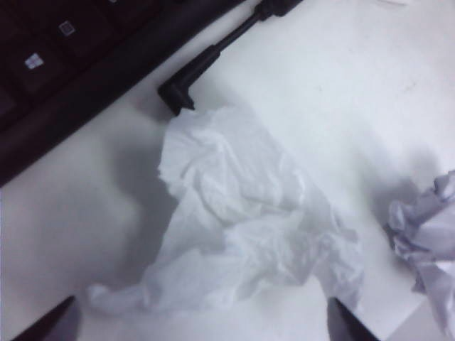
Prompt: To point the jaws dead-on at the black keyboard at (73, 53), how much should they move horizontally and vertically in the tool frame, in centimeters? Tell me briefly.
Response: Shift 5.6 cm left and 5.7 cm up.

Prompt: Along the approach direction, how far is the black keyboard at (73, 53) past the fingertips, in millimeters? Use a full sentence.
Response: Projected onto the approach axis, the distance from the fingertips to the black keyboard at (73, 53) comes to 73 mm.

